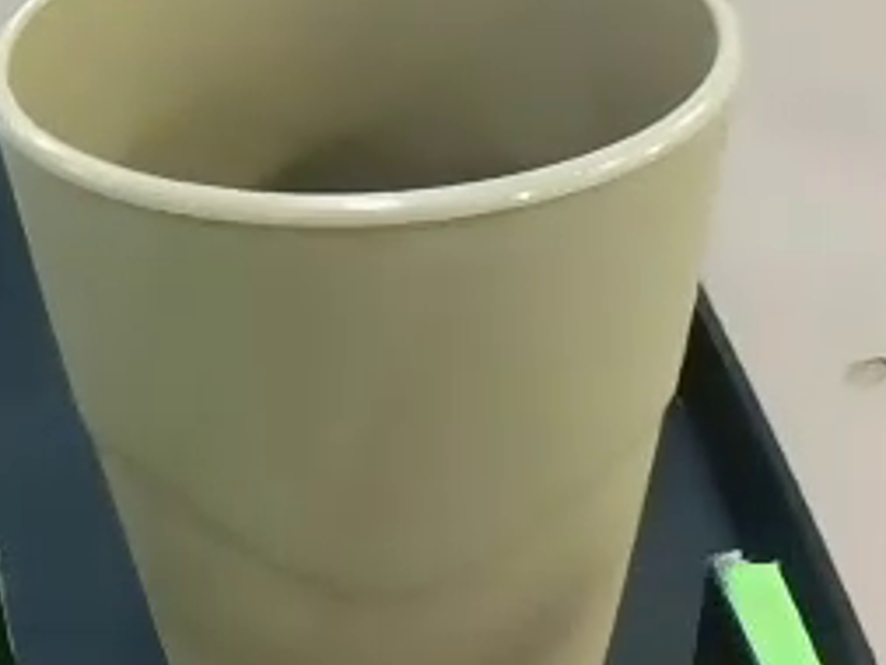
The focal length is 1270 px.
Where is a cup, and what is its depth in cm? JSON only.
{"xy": [450, 393], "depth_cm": 12.2}
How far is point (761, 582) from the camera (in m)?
0.122
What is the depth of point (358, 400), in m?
0.122
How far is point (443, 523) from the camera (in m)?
0.134
